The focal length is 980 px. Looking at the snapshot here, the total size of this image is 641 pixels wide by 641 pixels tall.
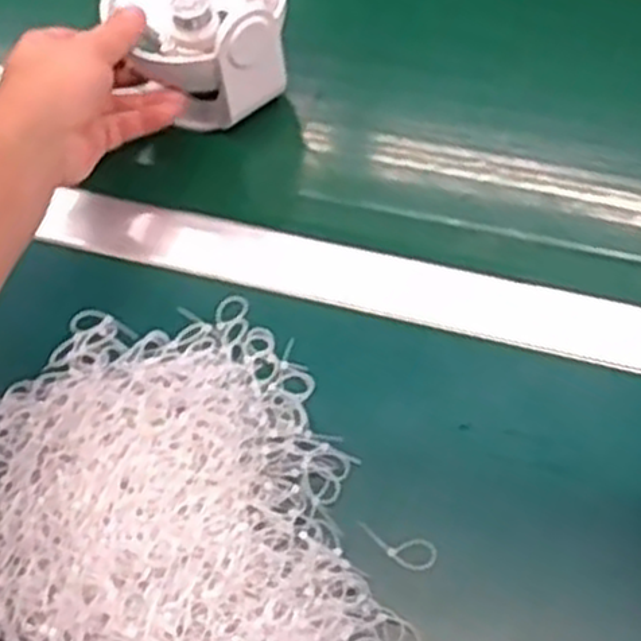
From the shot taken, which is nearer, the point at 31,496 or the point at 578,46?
the point at 31,496

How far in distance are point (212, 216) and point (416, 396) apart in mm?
248

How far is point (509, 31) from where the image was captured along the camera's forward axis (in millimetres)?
851

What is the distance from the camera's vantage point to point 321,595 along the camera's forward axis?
18.61 inches

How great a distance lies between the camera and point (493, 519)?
0.502 m

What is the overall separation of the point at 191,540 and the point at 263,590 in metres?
0.041

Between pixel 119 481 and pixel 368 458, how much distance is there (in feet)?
0.424

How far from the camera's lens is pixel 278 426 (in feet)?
1.725

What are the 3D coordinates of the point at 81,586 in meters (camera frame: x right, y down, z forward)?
(-0.112, 0.124, 0.465)

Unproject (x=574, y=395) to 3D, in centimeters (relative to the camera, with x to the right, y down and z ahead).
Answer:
(13.8, 4.0, 53.8)

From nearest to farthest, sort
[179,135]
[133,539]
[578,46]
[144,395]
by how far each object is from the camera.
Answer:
[133,539] < [144,395] < [179,135] < [578,46]

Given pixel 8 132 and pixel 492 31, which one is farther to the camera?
pixel 492 31

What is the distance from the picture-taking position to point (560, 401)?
21.06 inches

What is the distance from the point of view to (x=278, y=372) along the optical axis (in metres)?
0.548

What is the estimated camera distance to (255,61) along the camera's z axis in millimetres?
604

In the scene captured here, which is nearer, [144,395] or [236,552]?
[236,552]

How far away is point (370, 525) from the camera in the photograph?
19.73 inches

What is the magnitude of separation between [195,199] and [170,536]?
309 millimetres

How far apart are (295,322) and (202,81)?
0.547 feet

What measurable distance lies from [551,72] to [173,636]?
614 mm

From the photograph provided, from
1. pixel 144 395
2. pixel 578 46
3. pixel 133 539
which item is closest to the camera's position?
pixel 133 539

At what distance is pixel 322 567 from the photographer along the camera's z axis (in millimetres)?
481

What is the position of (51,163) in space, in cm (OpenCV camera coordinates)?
(-14.5, -8.5, 52.5)
